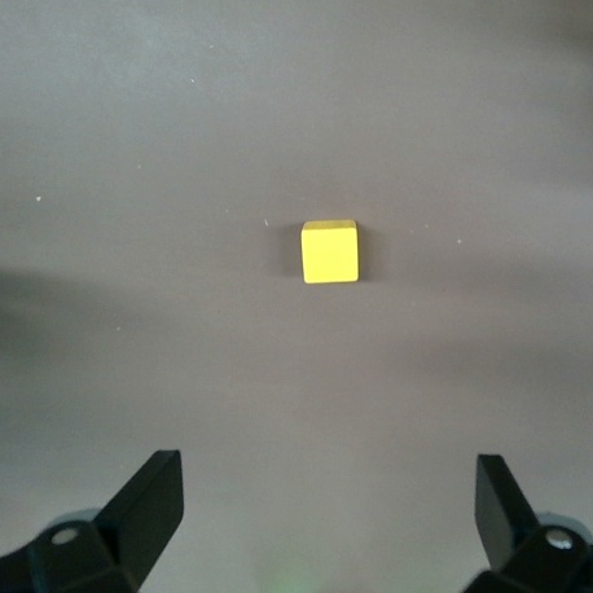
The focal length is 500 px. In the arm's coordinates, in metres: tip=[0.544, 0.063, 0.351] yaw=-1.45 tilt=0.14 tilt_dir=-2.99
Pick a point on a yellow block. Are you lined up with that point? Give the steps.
Yellow block: at (328, 240)
Where the gripper would land: (350, 266)
Gap right in the picture ~ -0.018 m
Gap up in the picture ~ 0.024 m
Picture right, in the arm's axes = (cos(yaw), sin(yaw)) = (cos(-1.45), sin(-1.45)) = (0.121, -0.993)
Picture up, in the arm's axes = (-sin(yaw), cos(yaw)) = (0.993, 0.121)
Move = gap right * picture right + gap up * picture up = -0.018 * (0.121, -0.993) + 0.024 * (0.993, 0.121) = (0.022, 0.021) m
New position = tip + move = (0.544, 0.063) + (0.022, 0.021) = (0.566, 0.084) m
Length of the move = sqrt(0.022**2 + 0.021**2) = 0.030 m
Lined up (within 0.02 m)? 0.030 >= 0.02, so no
